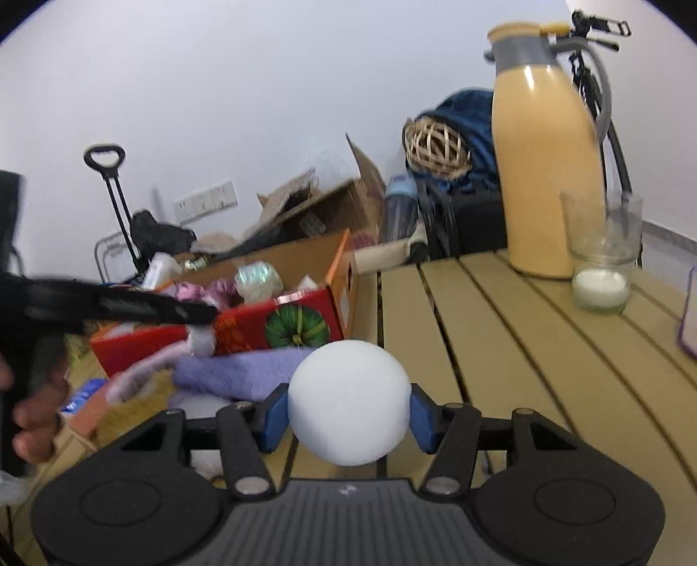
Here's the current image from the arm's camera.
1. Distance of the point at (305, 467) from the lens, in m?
About 0.18 meters
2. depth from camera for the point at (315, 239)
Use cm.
About 46 centimeters
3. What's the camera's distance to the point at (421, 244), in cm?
About 50 centimeters
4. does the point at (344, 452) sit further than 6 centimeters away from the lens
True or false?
True
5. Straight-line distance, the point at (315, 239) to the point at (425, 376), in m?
About 0.29 meters
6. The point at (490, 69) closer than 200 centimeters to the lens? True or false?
True
